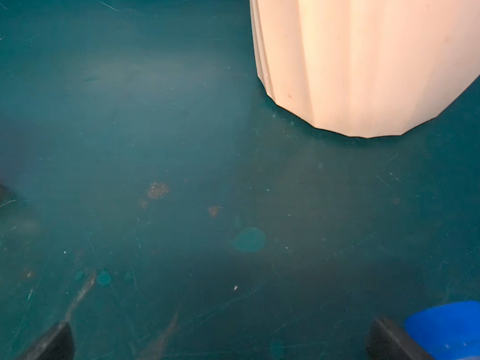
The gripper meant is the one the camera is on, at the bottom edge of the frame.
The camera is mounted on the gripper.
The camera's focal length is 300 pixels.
**Question:** how far is the blue-labelled bottle at (455, 330) away from the gripper tips
**Answer:** 9.7 centimetres

